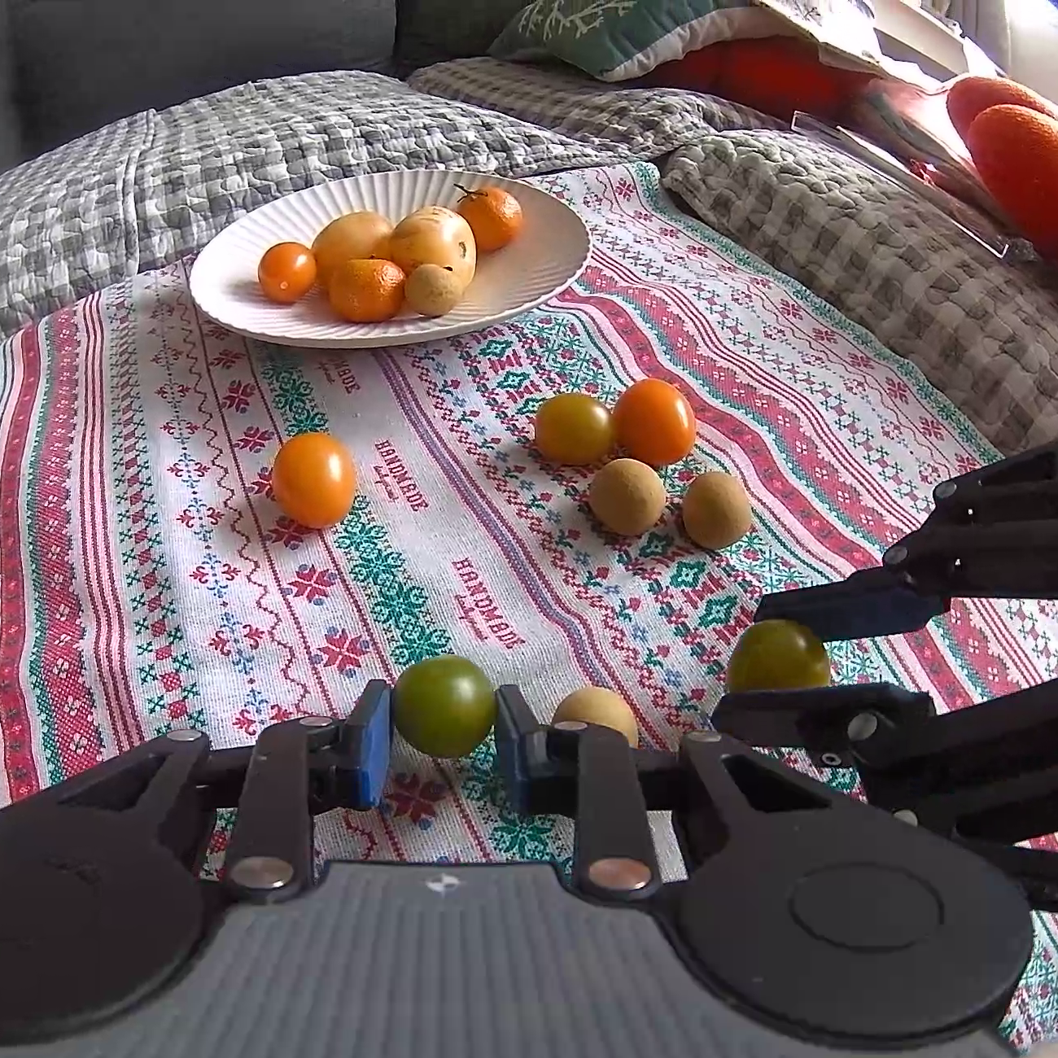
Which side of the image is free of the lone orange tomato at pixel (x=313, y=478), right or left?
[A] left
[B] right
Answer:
B
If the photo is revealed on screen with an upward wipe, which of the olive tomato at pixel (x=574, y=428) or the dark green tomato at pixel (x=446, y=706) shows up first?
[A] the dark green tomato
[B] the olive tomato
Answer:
A
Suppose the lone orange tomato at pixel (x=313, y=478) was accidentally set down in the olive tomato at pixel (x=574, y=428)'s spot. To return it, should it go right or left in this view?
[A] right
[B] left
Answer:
B
